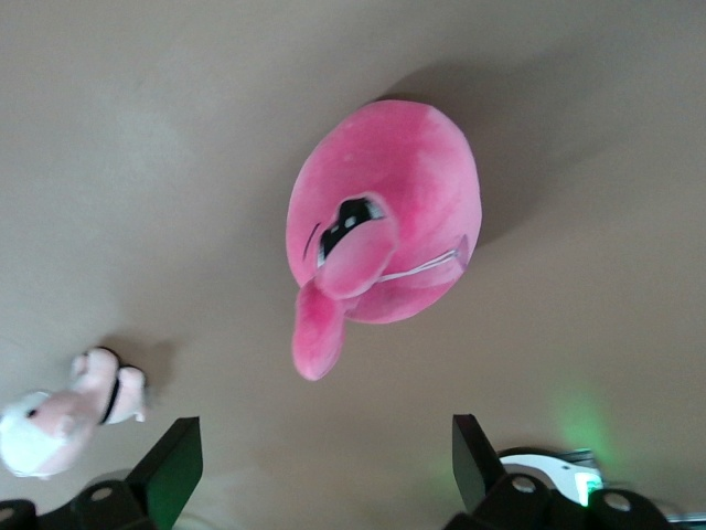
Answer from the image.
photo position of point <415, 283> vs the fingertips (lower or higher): Higher.
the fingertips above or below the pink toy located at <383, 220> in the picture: Below.
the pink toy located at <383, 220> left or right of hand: Right.
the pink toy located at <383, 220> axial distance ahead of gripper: 79 mm.
